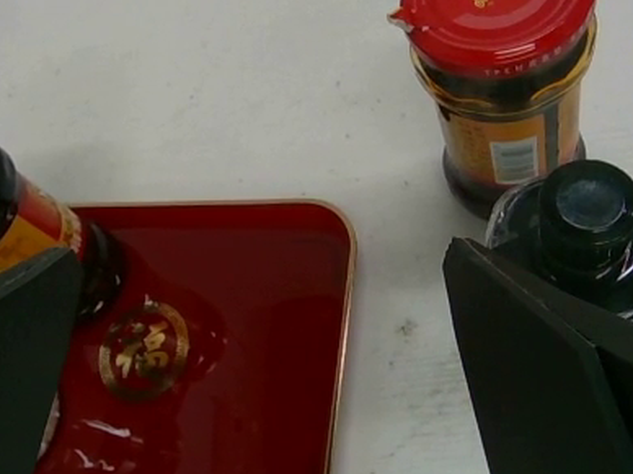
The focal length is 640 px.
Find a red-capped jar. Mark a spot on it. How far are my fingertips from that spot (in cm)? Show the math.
Where the fingertips would meet: pixel (260, 258), depth ~ 14.9 cm
Red-capped jar: pixel (495, 15), depth ~ 21.5 cm
Forward = object depth - fingertip depth = 21.5 - 14.9 = 6.6 cm
Right of the fingertips ~ 7.7 cm
Down from the fingertips ~ -7.3 cm
Distance = sqrt(forward**2 + right**2 + down**2) = sqrt(6.6**2 + 7.7**2 + (-7.3)**2) = 12.5 cm
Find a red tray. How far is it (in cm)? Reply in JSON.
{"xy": [201, 390], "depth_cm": 32.7}
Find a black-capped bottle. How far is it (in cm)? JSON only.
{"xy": [589, 230], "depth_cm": 16.3}
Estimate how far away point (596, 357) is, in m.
0.079
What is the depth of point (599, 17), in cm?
35.9
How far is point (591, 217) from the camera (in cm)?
16.4
